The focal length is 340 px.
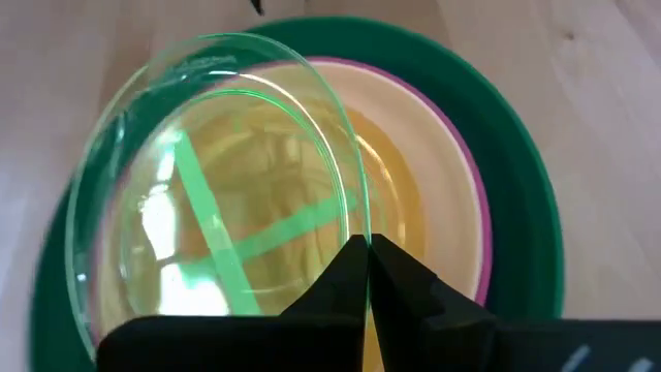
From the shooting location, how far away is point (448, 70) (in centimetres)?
17.7

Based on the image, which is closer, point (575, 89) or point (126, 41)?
point (575, 89)

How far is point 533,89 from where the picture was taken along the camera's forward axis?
0.201 metres

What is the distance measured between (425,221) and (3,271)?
298mm

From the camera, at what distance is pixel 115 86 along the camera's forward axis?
0.294 m

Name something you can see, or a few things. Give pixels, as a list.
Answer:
- clear lime green plate (218,196)

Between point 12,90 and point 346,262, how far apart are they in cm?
42.2

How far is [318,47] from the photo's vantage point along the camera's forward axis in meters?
0.201

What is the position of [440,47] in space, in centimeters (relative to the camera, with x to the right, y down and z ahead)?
(5.7, -7.6, 17.7)

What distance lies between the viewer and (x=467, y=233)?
14.0 centimetres

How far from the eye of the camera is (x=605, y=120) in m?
0.183

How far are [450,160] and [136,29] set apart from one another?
329 millimetres

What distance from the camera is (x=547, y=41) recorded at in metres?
0.211

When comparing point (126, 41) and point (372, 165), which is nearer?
point (372, 165)

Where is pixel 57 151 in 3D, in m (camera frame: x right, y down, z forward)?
(-0.233, -0.032, 0.279)

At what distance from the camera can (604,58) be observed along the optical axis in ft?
0.649

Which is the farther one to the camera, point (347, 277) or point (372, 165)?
point (372, 165)

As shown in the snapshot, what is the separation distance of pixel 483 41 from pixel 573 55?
5.3cm
